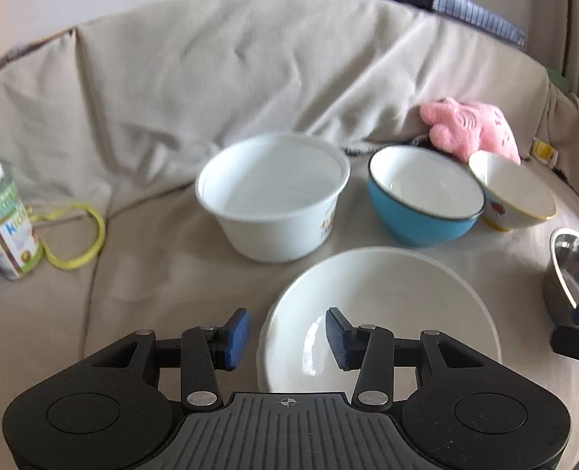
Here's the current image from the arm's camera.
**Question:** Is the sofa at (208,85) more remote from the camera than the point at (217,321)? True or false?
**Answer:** True

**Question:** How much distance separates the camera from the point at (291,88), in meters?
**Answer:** Looks like 0.399 m.

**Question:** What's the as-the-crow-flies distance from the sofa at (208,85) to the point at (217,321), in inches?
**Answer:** Roughly 12.5 in in a straight line.

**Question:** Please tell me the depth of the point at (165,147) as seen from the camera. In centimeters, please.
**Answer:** About 40.5 cm.

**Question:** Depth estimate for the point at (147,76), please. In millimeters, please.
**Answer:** About 328 mm from the camera.

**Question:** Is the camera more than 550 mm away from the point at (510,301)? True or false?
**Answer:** False

